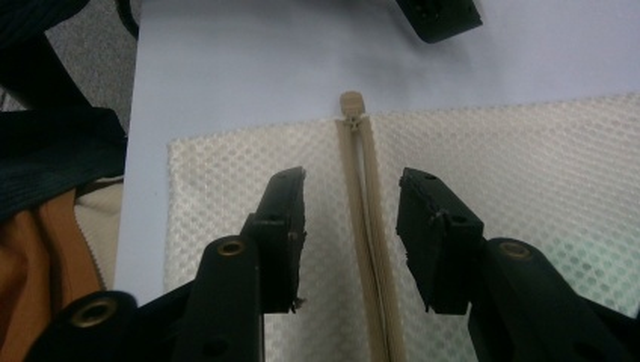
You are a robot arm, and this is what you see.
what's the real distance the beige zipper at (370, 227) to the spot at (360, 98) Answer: ~2.5 inches
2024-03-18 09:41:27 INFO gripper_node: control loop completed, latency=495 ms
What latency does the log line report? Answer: The log line reports a latency of 495 ms.
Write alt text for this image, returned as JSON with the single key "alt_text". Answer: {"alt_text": "Black robot gripper fingers on either side of a beige zipper on white mesh fabric, on a pale table"}
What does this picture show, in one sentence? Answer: Two black gripper fingers are positioned on either side of a beige zipper on a white mesh fabric item lying on a pale tabletop.
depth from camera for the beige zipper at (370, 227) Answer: 5.2 inches.
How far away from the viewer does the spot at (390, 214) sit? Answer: About 5.2 inches from the camera.
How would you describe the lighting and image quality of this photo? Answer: The lighting is rather dim and the image is slightly soft and grainy, though the main items are still clear.
